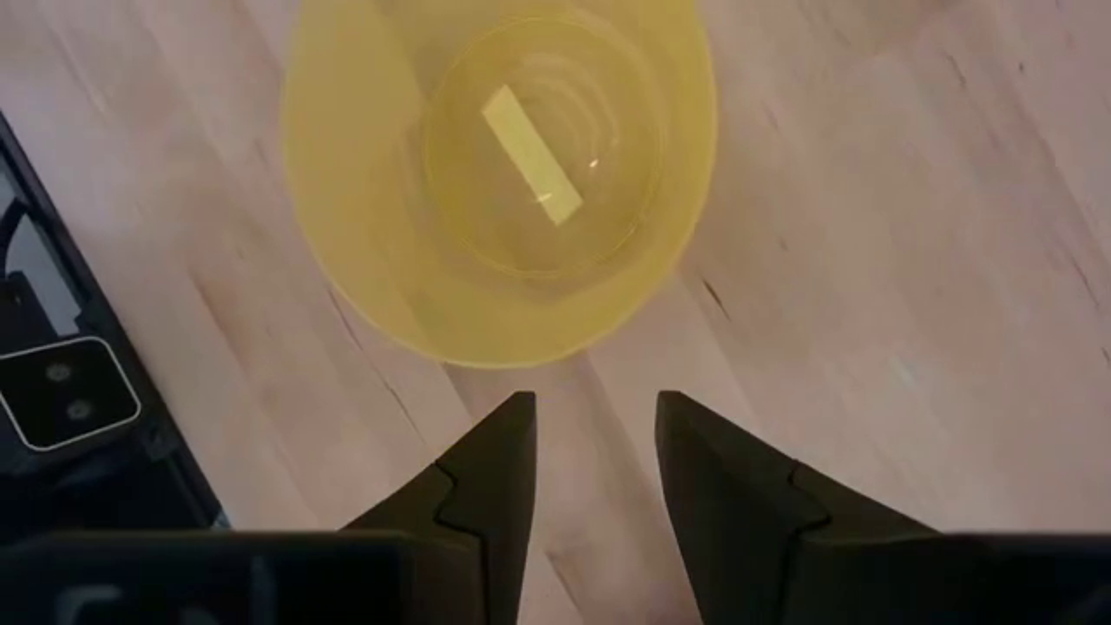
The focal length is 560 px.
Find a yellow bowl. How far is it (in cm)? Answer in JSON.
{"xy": [499, 122], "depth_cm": 17.9}
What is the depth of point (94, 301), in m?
0.26
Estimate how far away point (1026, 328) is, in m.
0.14
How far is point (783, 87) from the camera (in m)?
0.15
